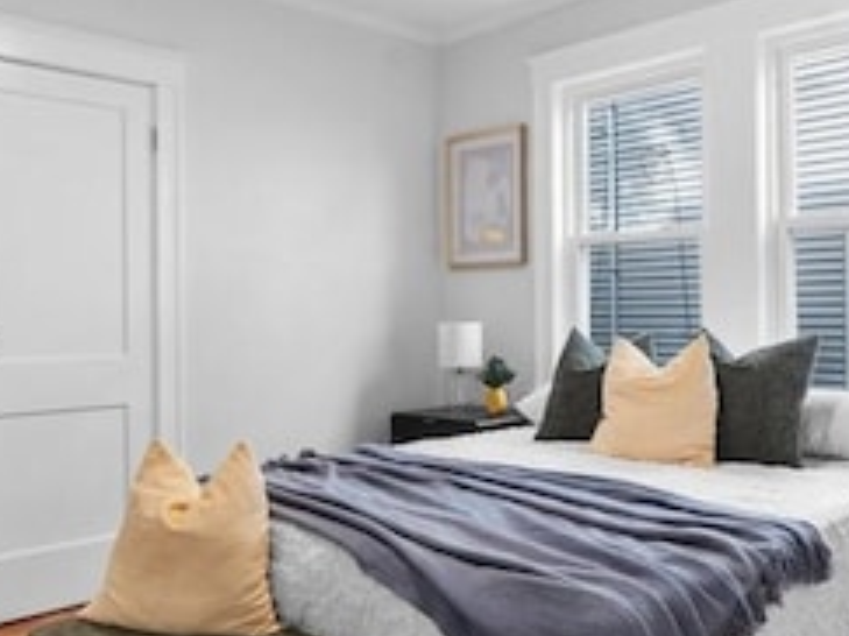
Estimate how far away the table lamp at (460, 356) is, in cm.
427.7
